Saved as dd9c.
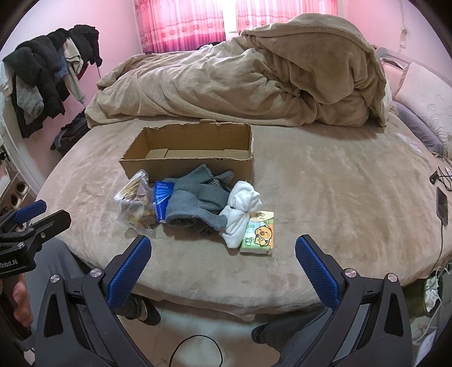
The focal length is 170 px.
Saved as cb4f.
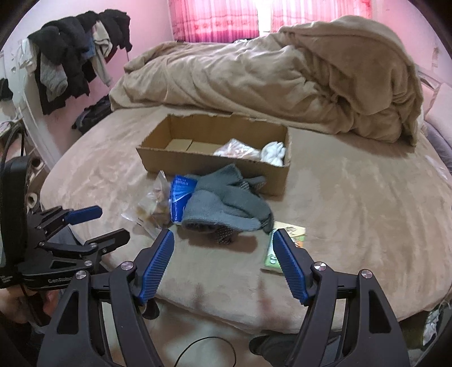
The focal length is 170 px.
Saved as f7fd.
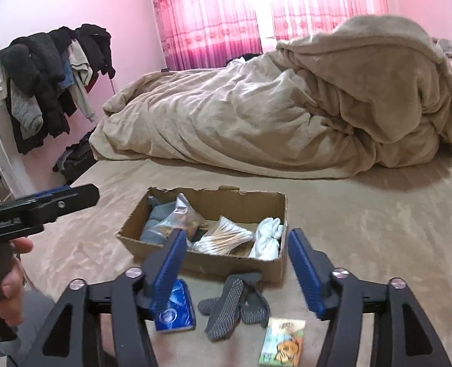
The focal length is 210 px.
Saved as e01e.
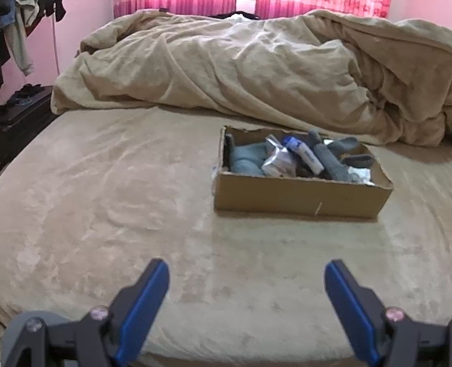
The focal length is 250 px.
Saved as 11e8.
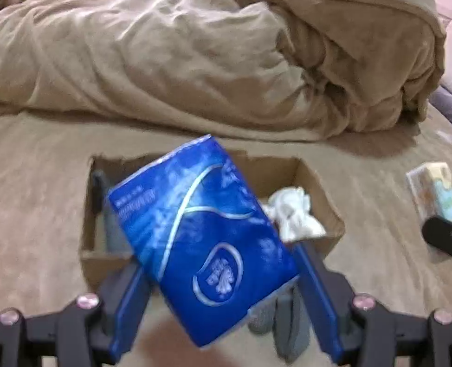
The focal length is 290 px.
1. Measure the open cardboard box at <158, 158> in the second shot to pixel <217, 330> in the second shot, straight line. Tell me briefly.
I'd say 63.0 centimeters.
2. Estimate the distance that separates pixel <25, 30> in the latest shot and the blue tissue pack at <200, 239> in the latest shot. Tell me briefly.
Around 51.8 centimeters.
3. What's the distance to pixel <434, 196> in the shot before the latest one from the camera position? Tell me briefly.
The depth is 40.5 centimeters.
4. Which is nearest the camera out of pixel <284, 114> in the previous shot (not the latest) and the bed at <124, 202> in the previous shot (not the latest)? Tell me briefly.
It's the bed at <124, 202> in the previous shot (not the latest).
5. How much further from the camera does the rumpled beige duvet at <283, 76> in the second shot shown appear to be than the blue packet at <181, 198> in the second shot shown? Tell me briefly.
Roughly 13.0 centimeters farther from the camera.
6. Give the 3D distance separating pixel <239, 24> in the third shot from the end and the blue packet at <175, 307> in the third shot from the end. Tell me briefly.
That's roughly 282.0 centimeters.
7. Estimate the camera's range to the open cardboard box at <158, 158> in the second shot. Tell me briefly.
It's 27.9 centimeters away.
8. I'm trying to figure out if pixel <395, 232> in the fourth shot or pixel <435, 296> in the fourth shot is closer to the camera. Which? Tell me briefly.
Looks like pixel <435, 296> in the fourth shot.
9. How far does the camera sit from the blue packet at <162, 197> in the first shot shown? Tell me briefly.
The blue packet at <162, 197> in the first shot shown sits about 26.4 centimeters away.
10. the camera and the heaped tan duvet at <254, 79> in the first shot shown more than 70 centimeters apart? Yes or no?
no
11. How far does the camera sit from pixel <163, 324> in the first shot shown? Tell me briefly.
It's about 51.6 centimeters away.
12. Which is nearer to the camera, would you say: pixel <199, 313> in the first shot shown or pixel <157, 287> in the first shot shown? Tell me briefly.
Pixel <157, 287> in the first shot shown is closer.
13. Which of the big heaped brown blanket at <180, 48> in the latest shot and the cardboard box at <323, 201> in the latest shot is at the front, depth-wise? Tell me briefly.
The closer one is the cardboard box.
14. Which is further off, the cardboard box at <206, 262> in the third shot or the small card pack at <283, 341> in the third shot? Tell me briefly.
The cardboard box lies farther out.
